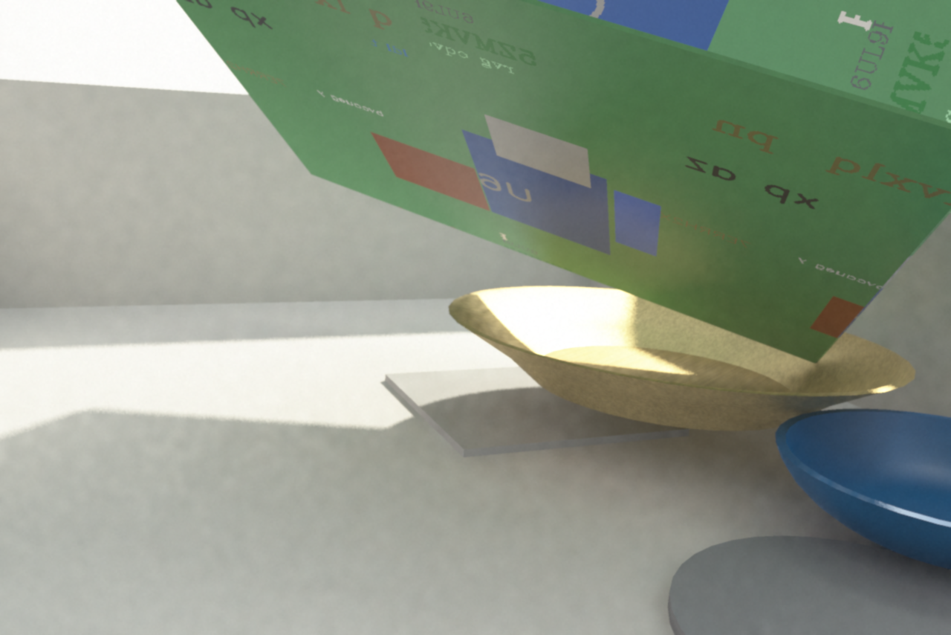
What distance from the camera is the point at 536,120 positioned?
25.6cm

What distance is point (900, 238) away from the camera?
0.753 ft

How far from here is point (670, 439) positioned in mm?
338

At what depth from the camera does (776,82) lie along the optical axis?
0.621ft

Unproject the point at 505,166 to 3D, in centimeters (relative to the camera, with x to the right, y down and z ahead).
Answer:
(1.0, -5.0, 30.0)

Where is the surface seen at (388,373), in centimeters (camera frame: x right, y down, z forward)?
(-3.8, 2.5, 40.1)

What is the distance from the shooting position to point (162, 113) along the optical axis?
1.588 ft

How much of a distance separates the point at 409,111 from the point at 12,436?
0.558ft

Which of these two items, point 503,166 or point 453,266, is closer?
point 503,166

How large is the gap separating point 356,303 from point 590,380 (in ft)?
0.936

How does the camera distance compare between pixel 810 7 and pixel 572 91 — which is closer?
pixel 810 7

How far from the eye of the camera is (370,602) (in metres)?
0.214

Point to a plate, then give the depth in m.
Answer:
(669, 356), 0.378 m

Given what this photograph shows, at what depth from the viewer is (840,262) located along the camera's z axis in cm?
25.8

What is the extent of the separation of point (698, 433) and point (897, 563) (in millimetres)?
112

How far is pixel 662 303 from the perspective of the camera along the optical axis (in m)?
0.367

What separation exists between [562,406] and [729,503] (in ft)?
0.300

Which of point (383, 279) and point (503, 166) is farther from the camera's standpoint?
point (383, 279)
